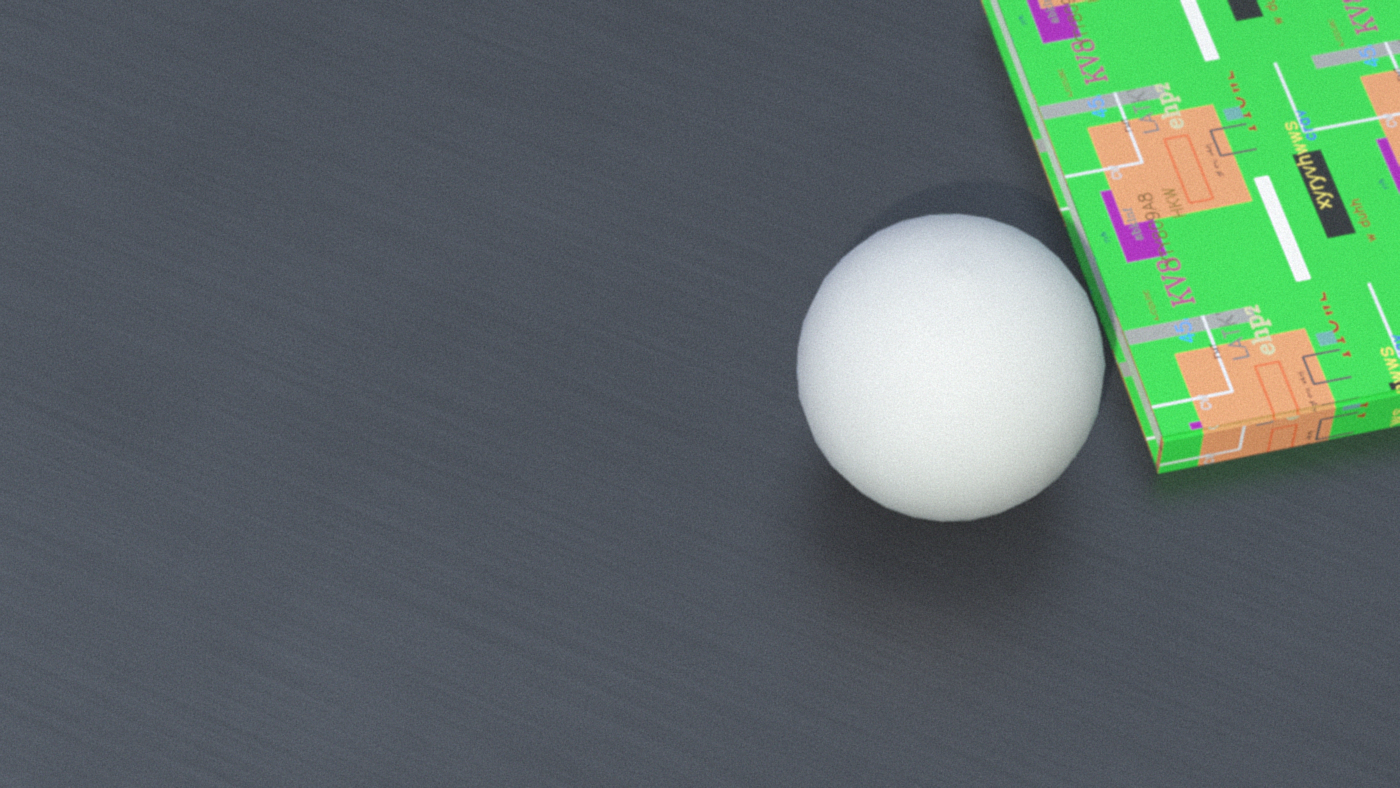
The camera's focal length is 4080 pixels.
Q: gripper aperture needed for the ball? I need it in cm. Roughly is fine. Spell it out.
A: Seven centimetres.
